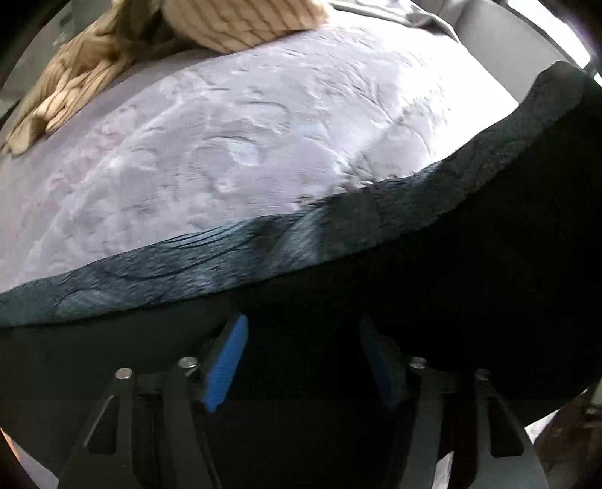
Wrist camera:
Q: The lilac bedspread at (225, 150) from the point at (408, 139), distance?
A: ~6.7 inches
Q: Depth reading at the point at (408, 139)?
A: ~7.5 inches
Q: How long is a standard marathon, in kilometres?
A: A standard marathon is about 42.2 kilometres long.
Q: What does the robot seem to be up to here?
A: It seems to be handling or arranging bedding, though the exact task isn't clear.
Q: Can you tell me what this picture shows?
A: A gripper with a blue-tipped finger is over dark fabric with a patterned grey-blue edge, next to a pale lilac embossed cover and a bunched tan cloth.
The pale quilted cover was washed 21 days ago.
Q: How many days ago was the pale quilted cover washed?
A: The pale quilted cover was washed 21 days ago.
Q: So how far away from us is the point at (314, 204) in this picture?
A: ~6.1 inches
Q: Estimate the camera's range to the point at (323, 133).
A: ~6.9 inches
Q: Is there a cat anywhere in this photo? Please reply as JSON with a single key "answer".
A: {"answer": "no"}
